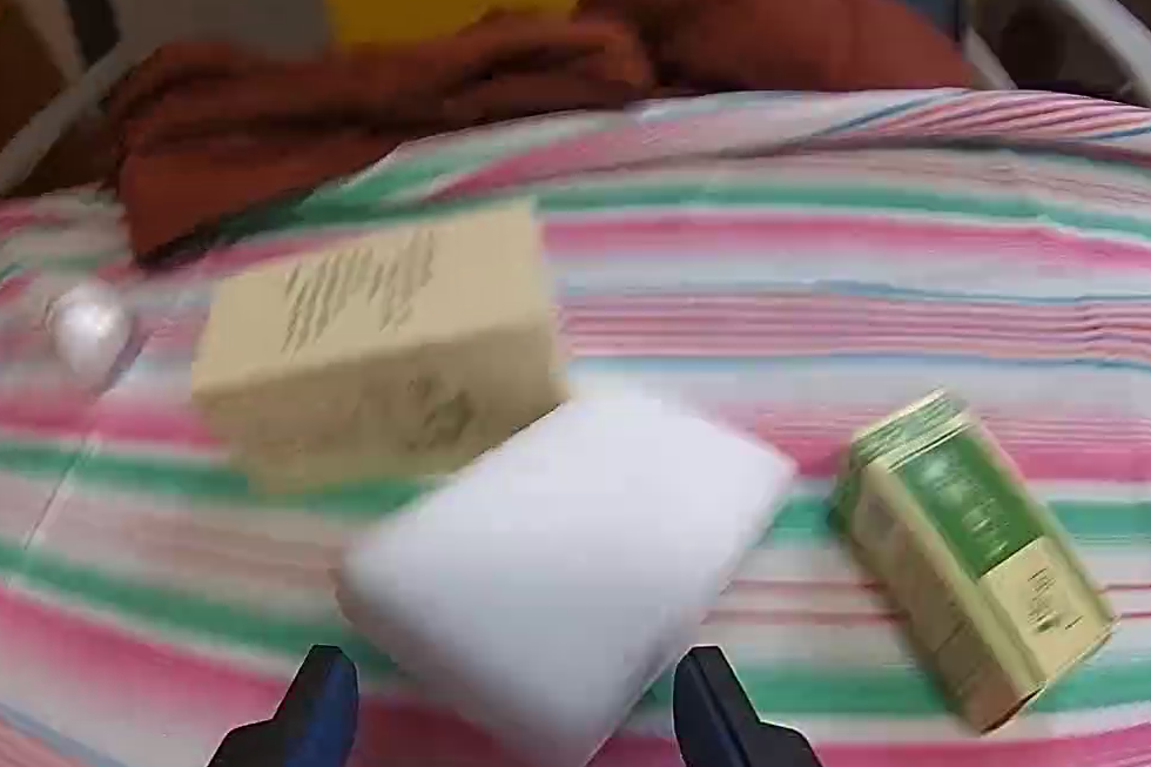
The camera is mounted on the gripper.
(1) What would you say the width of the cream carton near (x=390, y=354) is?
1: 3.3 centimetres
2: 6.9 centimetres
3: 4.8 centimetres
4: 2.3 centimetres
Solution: 2
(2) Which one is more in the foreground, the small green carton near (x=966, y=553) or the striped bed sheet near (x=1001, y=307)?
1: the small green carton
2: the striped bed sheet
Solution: 1
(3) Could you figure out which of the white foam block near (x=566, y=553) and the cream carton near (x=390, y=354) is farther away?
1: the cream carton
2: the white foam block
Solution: 1
